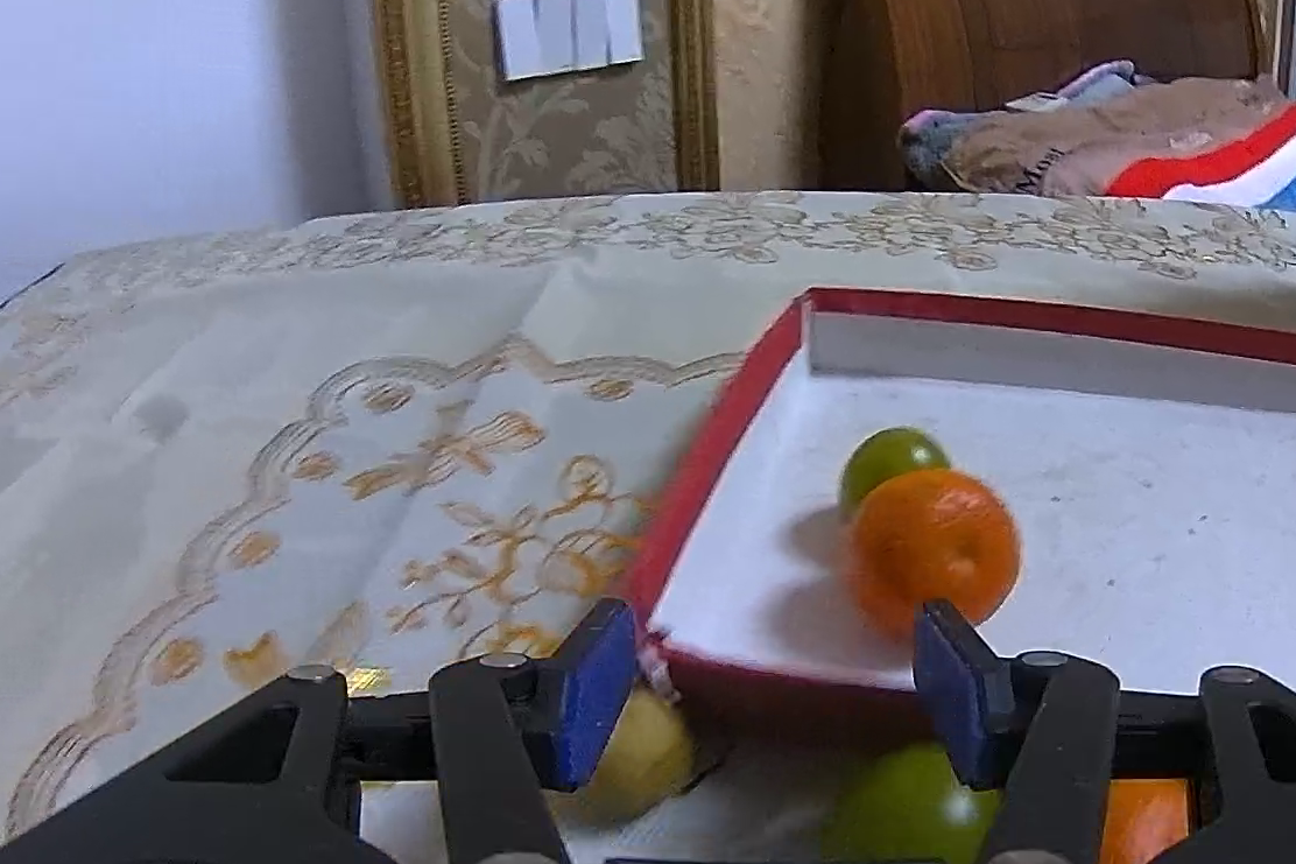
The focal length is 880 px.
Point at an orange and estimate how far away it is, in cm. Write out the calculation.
Position in the image: (929, 535)
Opposite edges: (847, 578), (1014, 526)
Apparent span = sqrt((1014 - 847)**2 + (578 - 526)**2) = 175 px
Real span ~ 4.4 cm
Distance = focal length * real span / apparent span = 880 * 4.4 / 175 = 22.1 cm
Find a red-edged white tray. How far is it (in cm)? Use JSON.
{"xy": [1206, 493], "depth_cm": 27.1}
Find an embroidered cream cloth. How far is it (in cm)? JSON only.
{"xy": [378, 445], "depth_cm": 30.7}
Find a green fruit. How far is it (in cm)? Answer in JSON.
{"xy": [909, 808], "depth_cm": 14.8}
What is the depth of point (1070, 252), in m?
0.488
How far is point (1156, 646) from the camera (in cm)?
21.4
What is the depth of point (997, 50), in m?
1.259
